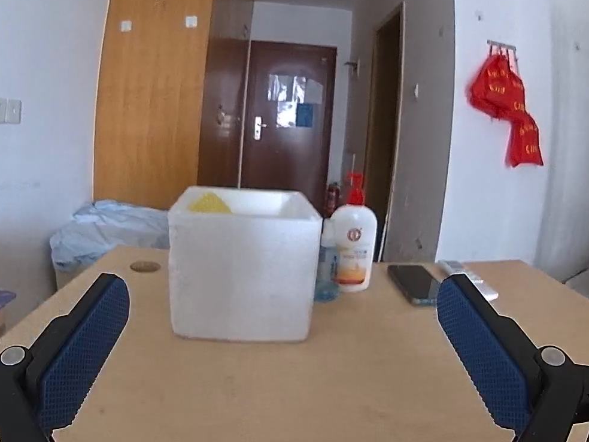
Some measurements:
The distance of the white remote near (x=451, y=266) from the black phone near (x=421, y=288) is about 0.140 m.
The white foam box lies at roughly 0.409 m from the camera.
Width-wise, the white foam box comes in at 0.171 m.
